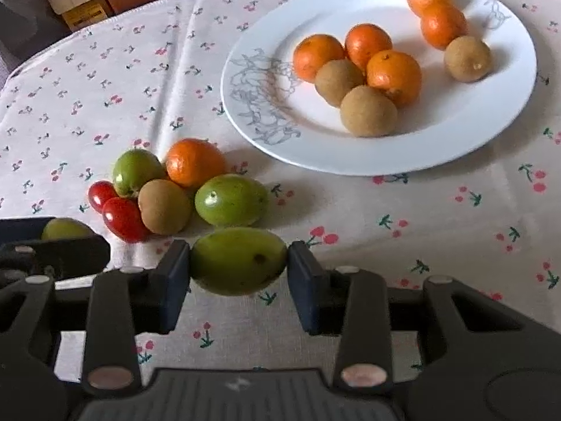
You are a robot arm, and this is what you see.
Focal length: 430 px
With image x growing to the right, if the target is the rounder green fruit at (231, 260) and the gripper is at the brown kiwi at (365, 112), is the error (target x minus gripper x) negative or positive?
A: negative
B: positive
A: negative
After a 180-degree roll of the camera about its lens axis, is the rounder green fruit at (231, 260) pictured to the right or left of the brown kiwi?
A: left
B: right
B: right
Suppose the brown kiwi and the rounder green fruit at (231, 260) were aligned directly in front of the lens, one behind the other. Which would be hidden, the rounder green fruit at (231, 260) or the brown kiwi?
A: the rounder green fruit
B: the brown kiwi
B: the brown kiwi
